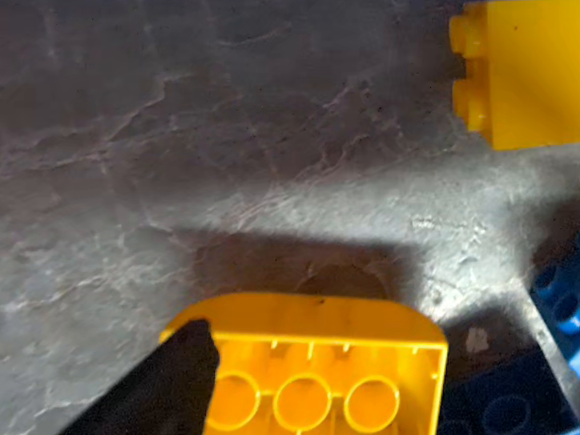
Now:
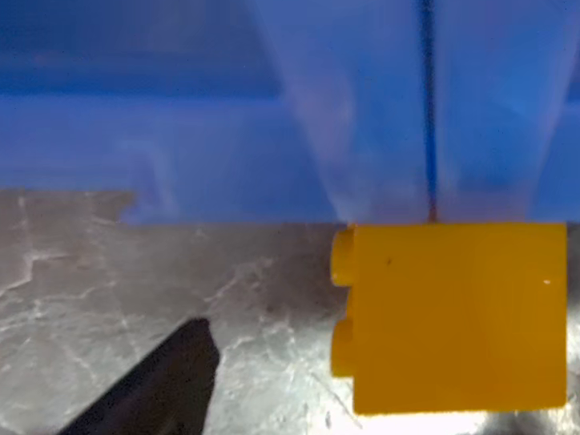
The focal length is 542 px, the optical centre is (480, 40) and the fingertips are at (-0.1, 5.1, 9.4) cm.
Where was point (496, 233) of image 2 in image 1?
out of view
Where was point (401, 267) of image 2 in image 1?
[527, 31]
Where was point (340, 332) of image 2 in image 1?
[473, 88]
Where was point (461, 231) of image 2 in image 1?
[573, 1]
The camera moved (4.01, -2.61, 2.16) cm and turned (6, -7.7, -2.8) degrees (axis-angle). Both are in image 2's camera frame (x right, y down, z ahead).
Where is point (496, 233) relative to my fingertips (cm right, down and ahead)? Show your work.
Same point in image 1: out of view, so can't triangulate
Estimated depth ~ 10.1 cm
Right of the camera ~ 0.3 cm
Down from the camera ~ 3.4 cm
Offset = (right, down, depth) - fingertips = (0.3, 3.4, 10.1) - (-0.1, 5.1, 9.4) = (0.4, -1.7, 0.7) cm
Is that point where the fingertips would close? maybe
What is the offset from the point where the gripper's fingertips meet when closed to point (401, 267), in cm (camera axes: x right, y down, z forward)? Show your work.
Same point in image 1: (527, 31)
Lens distortion: small
Corrected for the turn = (527, 31) rotated by (-6, 7.7, 2.8) degrees = (601, 93)
Shift in x = 601 - 401 = 200 px
Pixels from centre = 601 - 480 = 121 px
Depth = (focal length * move right - pixels from centre * move ahead) / shift = (542 * 4.01 - 121 * 2.16) / 200 = (2173.42 - 261.36) / 200 = 1912.06 / 200 = 9.6 cm
Right of the camera ~ -1.4 cm
Down from the camera ~ 3.8 cm
Offset = (right, down, depth) - fingertips = (-1.4, 3.8, 9.6) - (-0.1, 5.1, 9.4) = (-1.3, -1.3, 0.2) cm
Is that point where the fingertips would close? maybe
